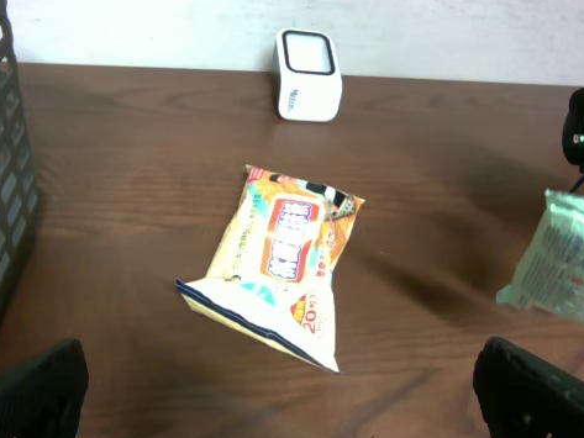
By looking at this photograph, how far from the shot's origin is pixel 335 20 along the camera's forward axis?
63.4cm

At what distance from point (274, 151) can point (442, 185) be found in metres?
0.22

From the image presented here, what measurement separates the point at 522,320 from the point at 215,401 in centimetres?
30.1

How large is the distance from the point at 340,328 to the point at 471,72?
2.034 feet

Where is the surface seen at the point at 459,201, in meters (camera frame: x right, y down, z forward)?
(0.210, -0.022, 0.512)

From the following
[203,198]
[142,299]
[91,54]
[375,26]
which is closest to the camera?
[142,299]

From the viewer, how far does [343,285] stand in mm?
382

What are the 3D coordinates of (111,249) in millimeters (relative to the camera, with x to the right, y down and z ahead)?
(-164, 28, 356)

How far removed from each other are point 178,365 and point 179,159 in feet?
0.82

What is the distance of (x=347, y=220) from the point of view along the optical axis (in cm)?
40.0

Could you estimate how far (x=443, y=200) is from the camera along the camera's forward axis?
1.665ft

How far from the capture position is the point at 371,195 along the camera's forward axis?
0.49 metres

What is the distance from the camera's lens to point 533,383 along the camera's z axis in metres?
0.08

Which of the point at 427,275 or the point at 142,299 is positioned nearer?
the point at 142,299

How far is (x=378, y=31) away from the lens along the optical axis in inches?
26.07

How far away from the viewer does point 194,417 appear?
273 millimetres

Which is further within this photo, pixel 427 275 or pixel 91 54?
pixel 91 54

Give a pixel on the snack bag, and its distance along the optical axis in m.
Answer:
(284, 249), 0.362 m
